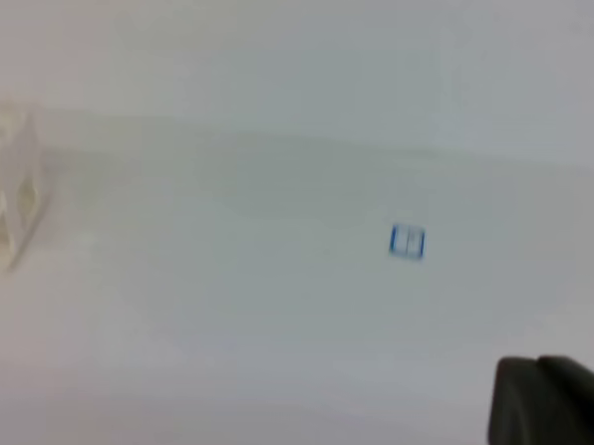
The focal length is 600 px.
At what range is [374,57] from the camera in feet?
1.345

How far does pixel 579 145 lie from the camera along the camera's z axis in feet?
1.423

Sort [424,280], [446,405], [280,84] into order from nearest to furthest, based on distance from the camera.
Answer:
[446,405] < [424,280] < [280,84]

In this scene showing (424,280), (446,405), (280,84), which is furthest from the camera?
(280,84)

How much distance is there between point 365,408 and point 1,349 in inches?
6.89

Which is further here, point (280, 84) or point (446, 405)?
point (280, 84)

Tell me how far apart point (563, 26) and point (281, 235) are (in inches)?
8.70

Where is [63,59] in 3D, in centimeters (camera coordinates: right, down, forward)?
(-16.1, -11.2, 42.3)

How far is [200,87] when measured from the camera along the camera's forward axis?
0.429 meters

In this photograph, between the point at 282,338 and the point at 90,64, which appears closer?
the point at 282,338

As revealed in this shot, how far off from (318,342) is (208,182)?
146 millimetres

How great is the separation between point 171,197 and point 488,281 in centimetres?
19.9

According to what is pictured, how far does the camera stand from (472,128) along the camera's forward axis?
1.419ft

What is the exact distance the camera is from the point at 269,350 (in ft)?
0.981

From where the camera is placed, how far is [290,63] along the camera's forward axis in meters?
0.416

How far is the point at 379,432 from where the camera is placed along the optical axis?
0.882ft

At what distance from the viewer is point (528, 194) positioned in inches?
16.40

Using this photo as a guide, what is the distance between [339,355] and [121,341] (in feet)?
0.355

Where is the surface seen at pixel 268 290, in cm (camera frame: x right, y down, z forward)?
(-1.6, 3.7, 33.2)

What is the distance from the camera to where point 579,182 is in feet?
1.414

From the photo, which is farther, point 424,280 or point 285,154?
point 285,154

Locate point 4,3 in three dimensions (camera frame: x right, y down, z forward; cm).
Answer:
(-19.1, -14.3, 40.2)

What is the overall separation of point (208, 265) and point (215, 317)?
3.9 cm
